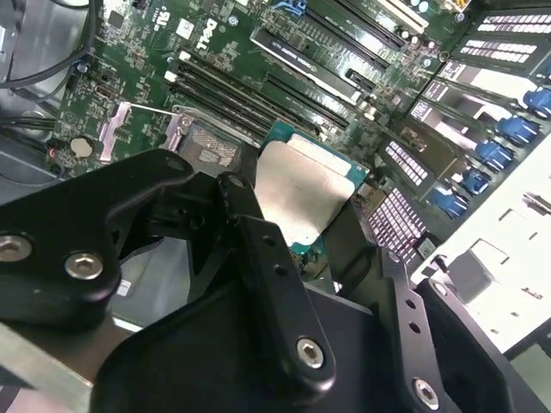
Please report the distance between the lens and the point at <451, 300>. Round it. Approximately 11 centimeters.
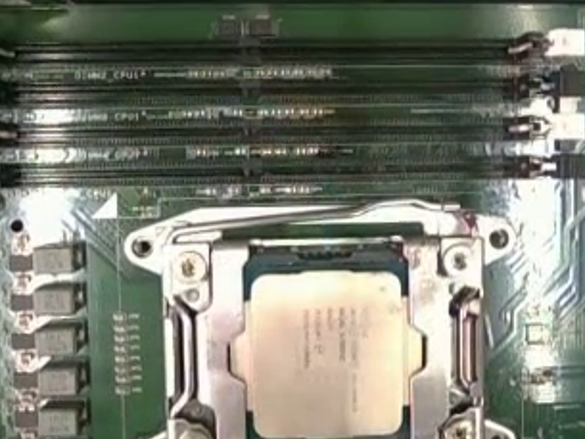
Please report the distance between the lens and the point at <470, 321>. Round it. Approximately 20 centimeters.
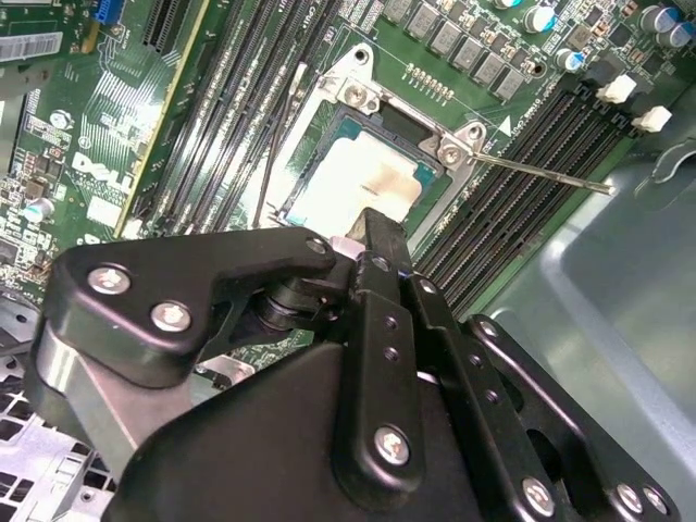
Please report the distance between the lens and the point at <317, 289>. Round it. Approximately 11 centimeters.
